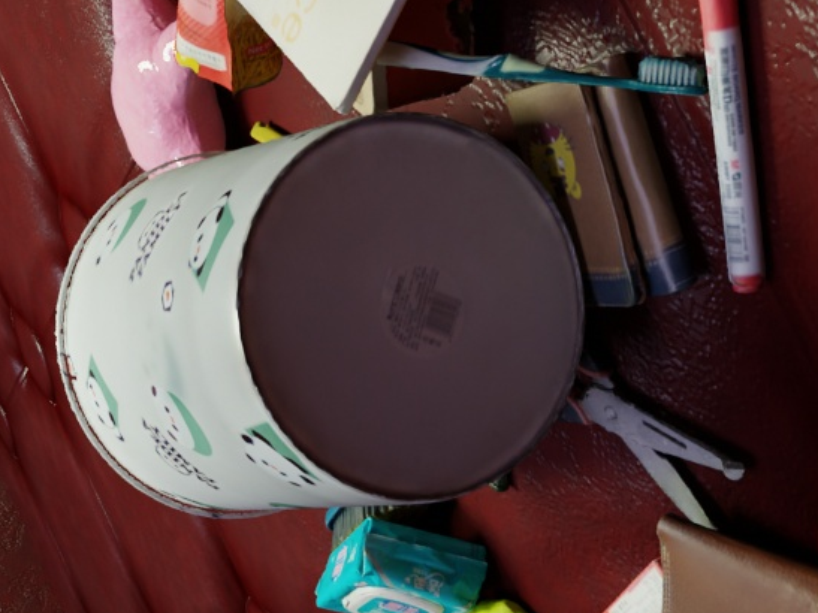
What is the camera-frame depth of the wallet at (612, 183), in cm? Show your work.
Edges: (567, 85), (638, 304)
Physical size parallel to the image plane ≈ 11.1 cm
Size in the image = √((638 − 567)² + (304 − 85)²) = 230 px
Focal length ≈ 1370 px
Distance from the camera = focal length × physical size ÷ size in the image = 1370 × 11.1 ÷ 230 = 66.1 cm
